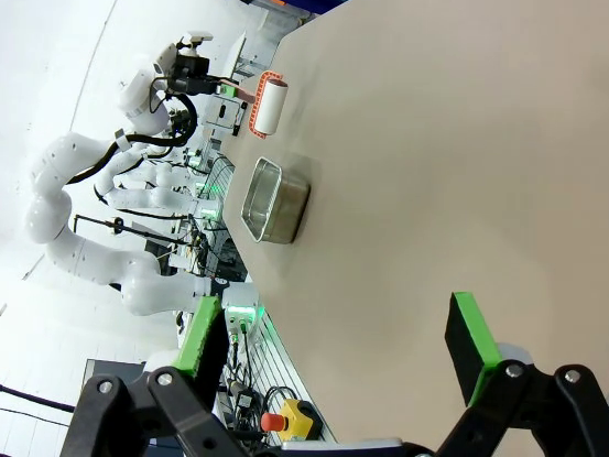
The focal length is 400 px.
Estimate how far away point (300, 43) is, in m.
0.950
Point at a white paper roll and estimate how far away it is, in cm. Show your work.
Location: (275, 88)
Edge pixels: (263, 133), (278, 80)
Size in pixels = √((278 − 263)² + (133 − 80)²) = 55 px
Real size ≈ 10.7 cm
Depth = focal length × real size ÷ size in pixels = 400 × 10.7 ÷ 55 = 77.8 cm
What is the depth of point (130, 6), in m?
4.111
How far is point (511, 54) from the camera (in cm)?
31.9
